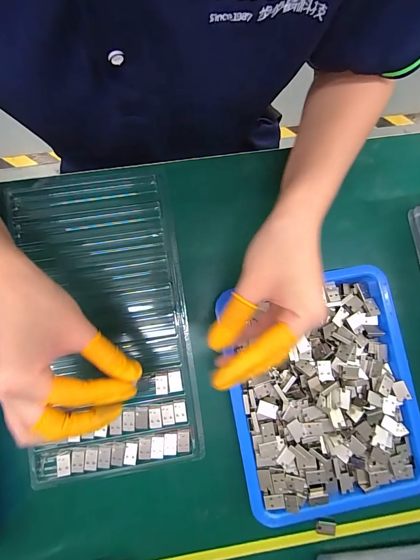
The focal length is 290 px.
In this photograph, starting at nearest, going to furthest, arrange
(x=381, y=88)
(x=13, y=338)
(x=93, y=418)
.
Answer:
1. (x=13, y=338)
2. (x=93, y=418)
3. (x=381, y=88)

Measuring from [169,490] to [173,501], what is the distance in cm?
1.3

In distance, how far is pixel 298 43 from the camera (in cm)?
21.0

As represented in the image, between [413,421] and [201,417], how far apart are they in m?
0.202

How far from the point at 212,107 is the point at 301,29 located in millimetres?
81

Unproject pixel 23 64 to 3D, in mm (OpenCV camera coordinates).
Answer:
(-127, -147, 199)

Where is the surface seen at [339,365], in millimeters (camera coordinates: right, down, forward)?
(121, 80, 275)

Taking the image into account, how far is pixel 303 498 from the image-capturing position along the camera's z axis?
264mm

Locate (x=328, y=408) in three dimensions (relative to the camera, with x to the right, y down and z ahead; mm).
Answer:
(110, 119, 270)

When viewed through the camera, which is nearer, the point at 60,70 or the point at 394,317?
the point at 60,70

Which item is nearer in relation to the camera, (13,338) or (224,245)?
(13,338)

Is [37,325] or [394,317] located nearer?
[37,325]

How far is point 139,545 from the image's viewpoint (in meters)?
0.289

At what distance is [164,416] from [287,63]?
1.064ft

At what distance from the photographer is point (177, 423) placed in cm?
28.2

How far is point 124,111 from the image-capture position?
240 millimetres

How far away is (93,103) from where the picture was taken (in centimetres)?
23.2

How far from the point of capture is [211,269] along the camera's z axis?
328mm

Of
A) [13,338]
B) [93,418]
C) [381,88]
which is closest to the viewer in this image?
[13,338]

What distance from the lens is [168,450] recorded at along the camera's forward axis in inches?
10.97

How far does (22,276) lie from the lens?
20.5 centimetres

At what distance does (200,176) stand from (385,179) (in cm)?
20.8

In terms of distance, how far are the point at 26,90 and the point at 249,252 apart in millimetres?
215
